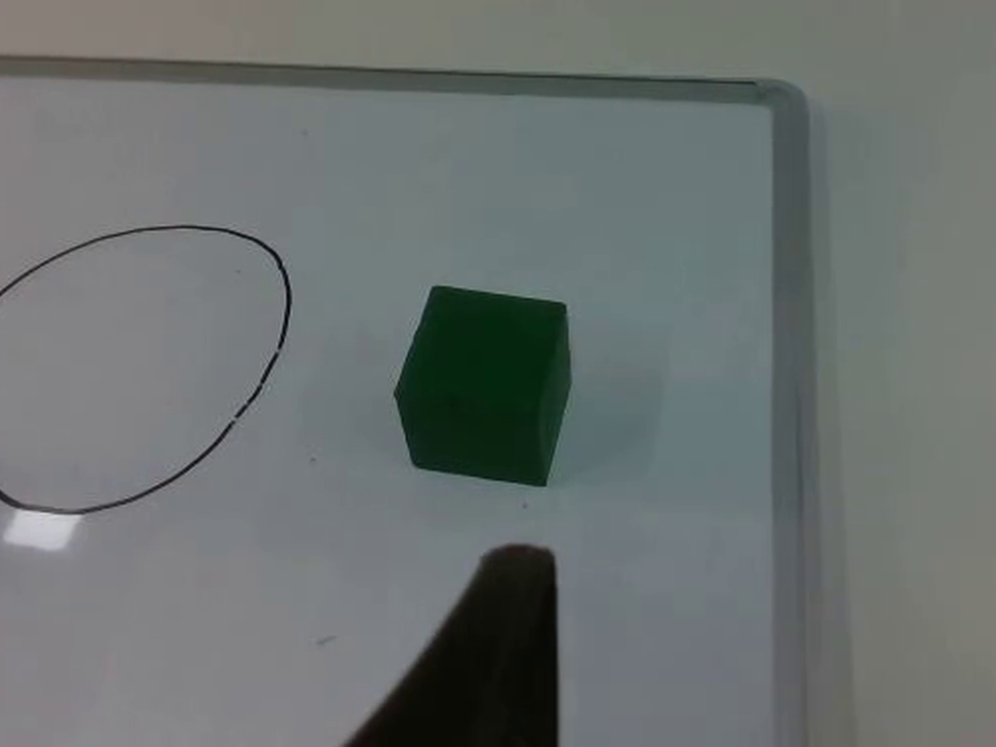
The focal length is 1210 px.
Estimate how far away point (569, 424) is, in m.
0.448
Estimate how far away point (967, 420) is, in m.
0.446
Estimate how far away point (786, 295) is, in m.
0.488
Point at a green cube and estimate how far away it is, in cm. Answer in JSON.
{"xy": [484, 384], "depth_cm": 39.8}
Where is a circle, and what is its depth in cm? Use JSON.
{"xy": [82, 354], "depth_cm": 47.8}
